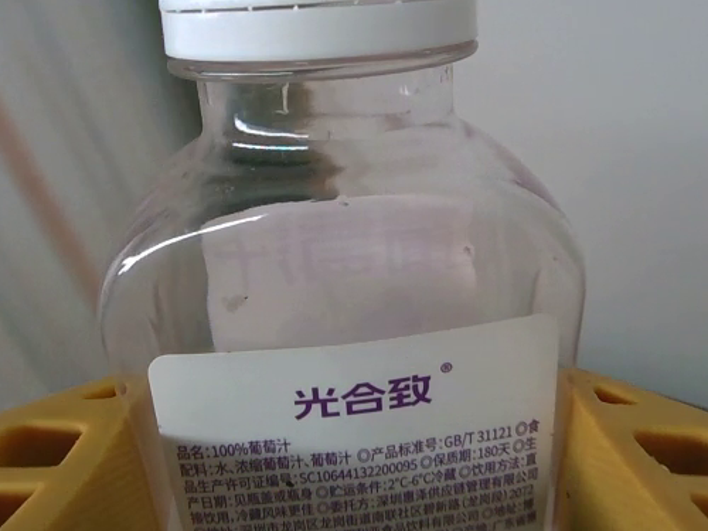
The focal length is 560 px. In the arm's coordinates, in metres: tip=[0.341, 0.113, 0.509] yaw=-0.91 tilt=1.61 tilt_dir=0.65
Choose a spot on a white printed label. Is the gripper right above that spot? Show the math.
White printed label: pixel (354, 432)
Going straight down, the gripper lands at: (363, 395)
Error right in the image ~ 0.003 m
Error up in the image ~ -0.022 m
Image right, in the arm's axes = (cos(yaw), sin(yaw)) = (cos(-0.91), sin(-0.91)) = (0.614, -0.790)
Image up, in the arm's axes = (-sin(yaw), cos(yaw)) = (0.790, 0.614)
Move = error right * image right + error up * image up = 0.003 * (0.614, -0.790) + (-0.022) * (0.790, 0.614) = (-0.016, -0.016) m
New position = tip + move = (0.341, 0.113) + (-0.016, -0.016) = (0.325, 0.097) m
Distance to move = sqrt((-0.016)**2 + (-0.016)**2) = 0.023 m
Lined up (within 0.02 m)? 0.023 >= 0.02, so no
